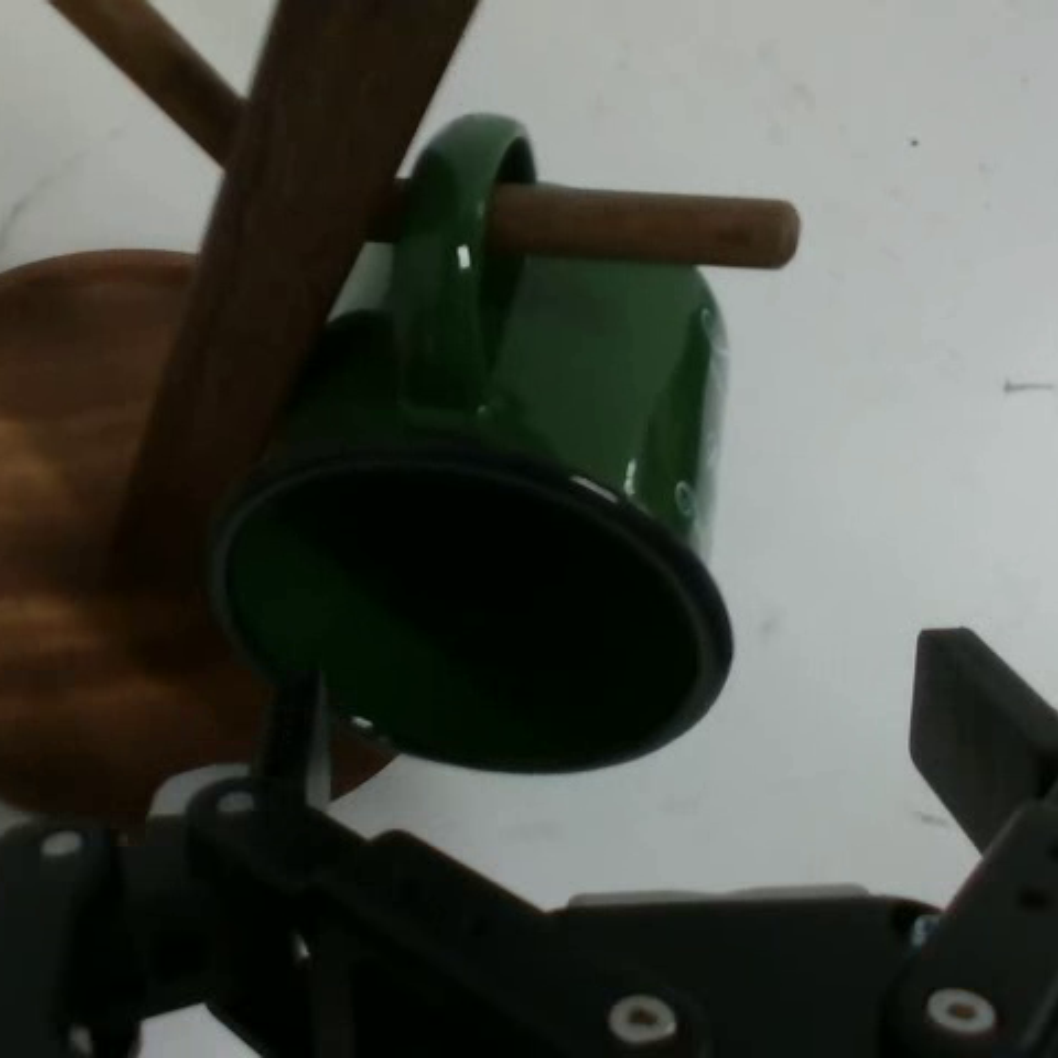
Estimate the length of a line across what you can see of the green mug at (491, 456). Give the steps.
Physical size ≈ 7.6 cm
Opposite edges: (314, 358), (711, 578)
Size in pixels = sqrt((711 - 314)^2 + (578 - 358)^2) = 454 px
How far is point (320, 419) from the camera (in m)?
0.22
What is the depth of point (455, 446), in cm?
19.9
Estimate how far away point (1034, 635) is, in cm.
42.1
